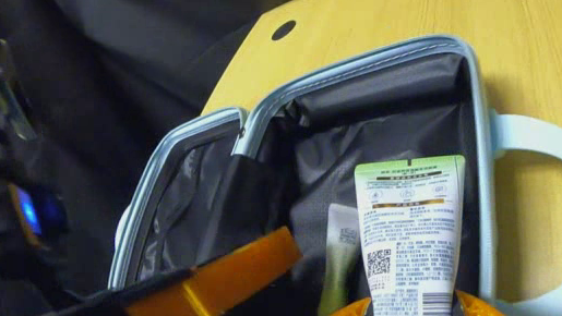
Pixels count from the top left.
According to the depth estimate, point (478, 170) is 16.3 cm from the camera.
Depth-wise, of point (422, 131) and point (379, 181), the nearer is point (379, 181).
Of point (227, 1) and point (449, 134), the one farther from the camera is point (227, 1).
